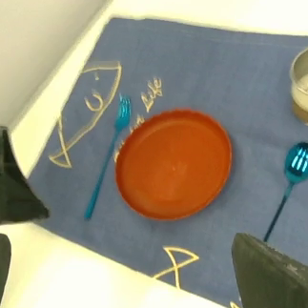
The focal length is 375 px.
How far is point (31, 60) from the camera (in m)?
0.753
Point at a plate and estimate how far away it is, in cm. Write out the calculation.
Pixel: (175, 162)
Edge pixels: (115, 164), (232, 164)
Size in pixels = 232 - 115 = 117 px
Physical size ≈ 17.5 cm
Depth = focal length * physical size / size in pixels = 375 * 17.5 / 117 = 56.1 cm
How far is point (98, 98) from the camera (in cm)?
65.2
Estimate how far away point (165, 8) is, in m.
0.690
